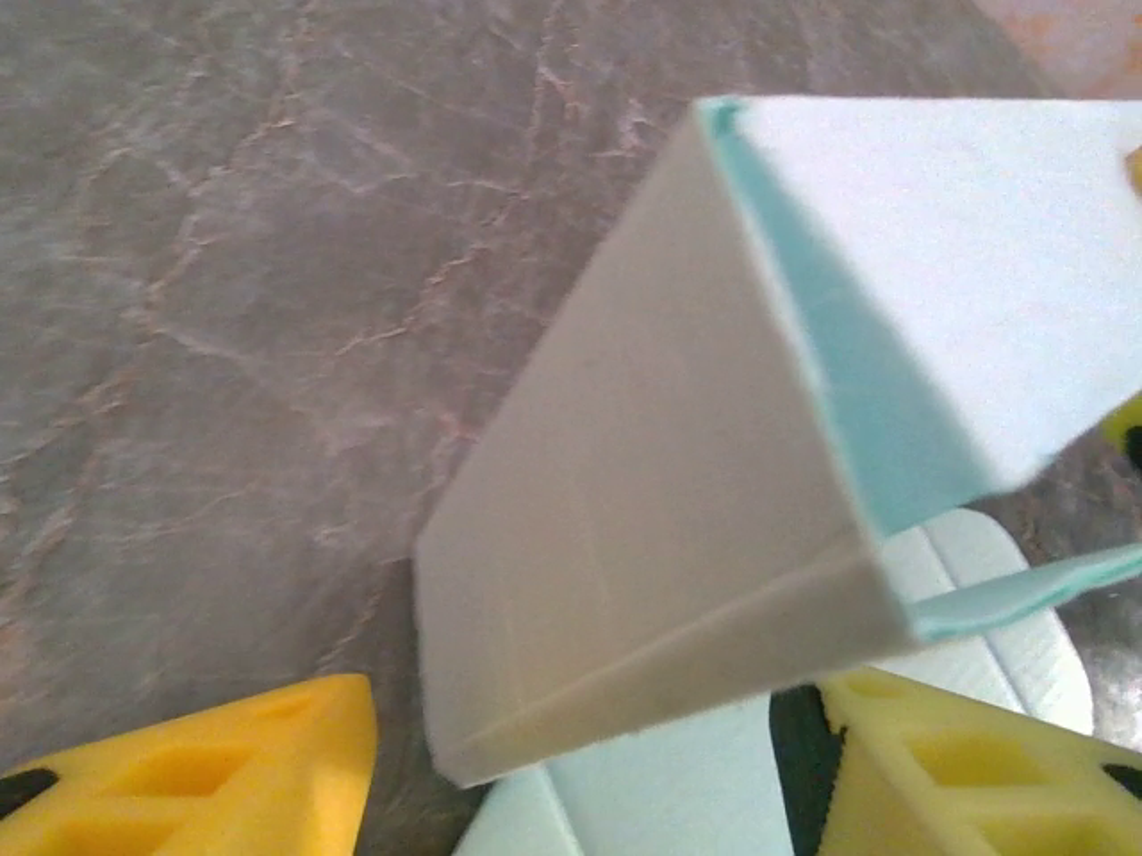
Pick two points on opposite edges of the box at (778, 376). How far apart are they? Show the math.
Real size ≈ 5.1 cm
Endpoints: (778, 98), (778, 687)
Size in pixels = 687 - 98 = 589 px
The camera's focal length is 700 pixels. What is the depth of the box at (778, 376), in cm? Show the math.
Depth = focal length × real size / size in pixels = 700 × 5.1 / 589 = 6.1 cm
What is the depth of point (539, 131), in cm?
20.0
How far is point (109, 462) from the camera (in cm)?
11.6
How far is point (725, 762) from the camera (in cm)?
14.9
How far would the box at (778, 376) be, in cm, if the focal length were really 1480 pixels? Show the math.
Depth = focal length × real size / size in pixels = 1480 × 5.1 / 589 = 12.8 cm
